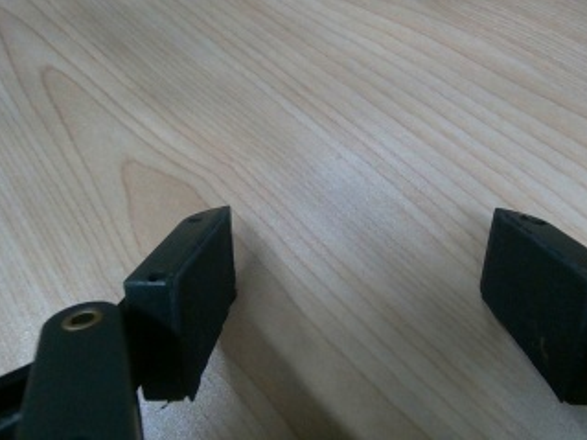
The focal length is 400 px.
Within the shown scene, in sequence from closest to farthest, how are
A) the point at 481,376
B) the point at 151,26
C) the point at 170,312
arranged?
the point at 170,312, the point at 481,376, the point at 151,26

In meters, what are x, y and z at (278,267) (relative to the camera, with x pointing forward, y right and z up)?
(0.109, -0.004, -0.013)

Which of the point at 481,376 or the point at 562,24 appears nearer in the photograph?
the point at 481,376

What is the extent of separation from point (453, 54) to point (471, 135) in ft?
0.129

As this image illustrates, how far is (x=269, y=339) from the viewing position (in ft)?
0.330

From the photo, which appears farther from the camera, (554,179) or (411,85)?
(411,85)

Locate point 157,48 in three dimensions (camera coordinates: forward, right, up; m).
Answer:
(0.155, -0.052, 0.065)

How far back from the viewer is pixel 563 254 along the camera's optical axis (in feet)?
0.218

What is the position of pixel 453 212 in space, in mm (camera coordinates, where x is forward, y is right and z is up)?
(114, 47, 2)

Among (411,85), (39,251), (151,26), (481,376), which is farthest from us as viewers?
(151,26)

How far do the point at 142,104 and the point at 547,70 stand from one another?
14.6 centimetres

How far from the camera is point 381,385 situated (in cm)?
9.3

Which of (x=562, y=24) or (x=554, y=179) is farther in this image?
(x=562, y=24)

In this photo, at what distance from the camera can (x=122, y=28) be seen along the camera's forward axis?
0.163 meters

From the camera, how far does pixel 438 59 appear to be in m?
0.145

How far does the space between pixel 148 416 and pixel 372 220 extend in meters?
0.074

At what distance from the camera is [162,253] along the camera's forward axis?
7.4 cm

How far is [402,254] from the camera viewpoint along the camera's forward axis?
10.9 cm

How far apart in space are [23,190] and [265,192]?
74 millimetres

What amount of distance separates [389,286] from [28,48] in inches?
6.35

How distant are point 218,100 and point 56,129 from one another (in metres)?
0.054

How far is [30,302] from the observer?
0.358ft

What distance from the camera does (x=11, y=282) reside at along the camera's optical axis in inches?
4.42
